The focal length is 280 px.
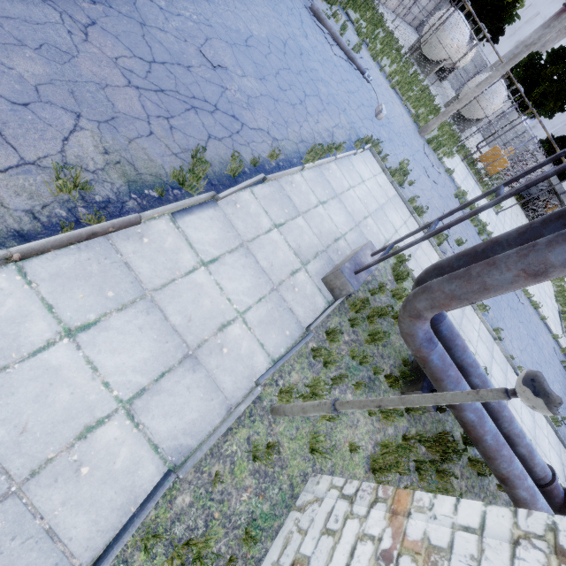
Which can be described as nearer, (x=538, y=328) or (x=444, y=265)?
(x=444, y=265)

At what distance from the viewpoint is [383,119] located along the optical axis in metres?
13.3

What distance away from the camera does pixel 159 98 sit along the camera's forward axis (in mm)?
5340

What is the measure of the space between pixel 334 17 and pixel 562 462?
22.1 meters

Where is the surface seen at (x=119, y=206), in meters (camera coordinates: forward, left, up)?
(4.10, 2.36, 1.11)

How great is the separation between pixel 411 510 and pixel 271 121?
813 cm

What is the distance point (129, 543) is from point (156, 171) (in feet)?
16.0

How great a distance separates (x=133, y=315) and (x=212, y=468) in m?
2.19

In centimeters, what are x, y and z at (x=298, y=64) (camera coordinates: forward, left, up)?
(980, -54, 758)

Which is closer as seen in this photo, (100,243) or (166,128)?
(100,243)

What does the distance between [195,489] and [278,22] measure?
1354 cm

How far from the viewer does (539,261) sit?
12.9 feet

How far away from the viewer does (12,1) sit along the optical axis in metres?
4.29

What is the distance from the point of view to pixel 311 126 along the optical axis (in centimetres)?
867

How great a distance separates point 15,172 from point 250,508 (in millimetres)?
5134

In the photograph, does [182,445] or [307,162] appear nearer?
[182,445]

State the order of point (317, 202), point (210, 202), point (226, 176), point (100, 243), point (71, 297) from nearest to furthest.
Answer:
point (71, 297) < point (100, 243) < point (210, 202) < point (226, 176) < point (317, 202)

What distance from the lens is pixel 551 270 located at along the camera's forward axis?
3871 millimetres

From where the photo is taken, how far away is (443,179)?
15977 mm

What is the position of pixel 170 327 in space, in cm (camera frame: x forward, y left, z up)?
(389, 155, -61)

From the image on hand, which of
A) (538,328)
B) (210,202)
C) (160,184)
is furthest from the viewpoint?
(538,328)

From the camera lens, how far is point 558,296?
23359 millimetres

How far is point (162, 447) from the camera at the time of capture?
3303mm
